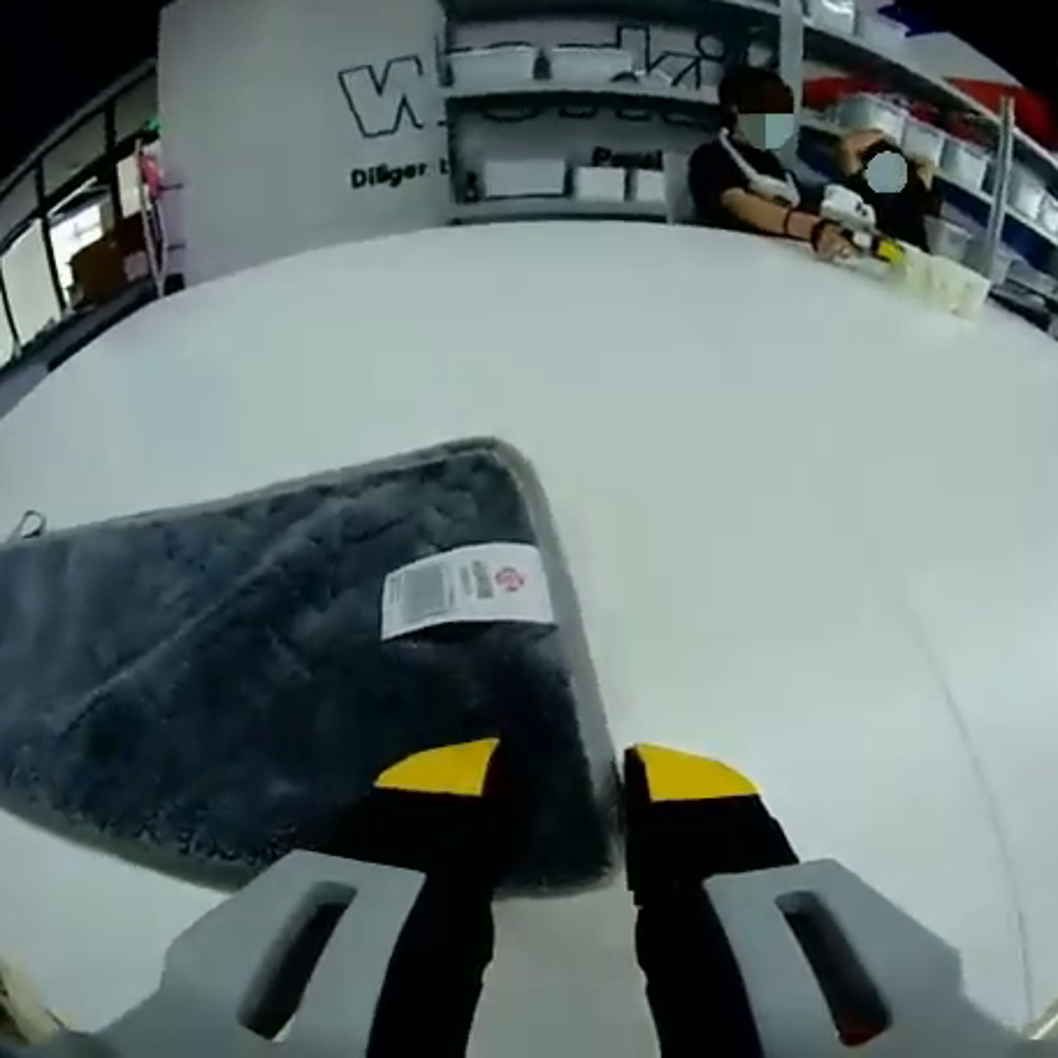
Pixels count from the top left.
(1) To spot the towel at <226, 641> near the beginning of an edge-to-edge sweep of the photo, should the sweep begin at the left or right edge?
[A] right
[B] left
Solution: B
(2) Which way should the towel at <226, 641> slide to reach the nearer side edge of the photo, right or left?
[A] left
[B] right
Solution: A
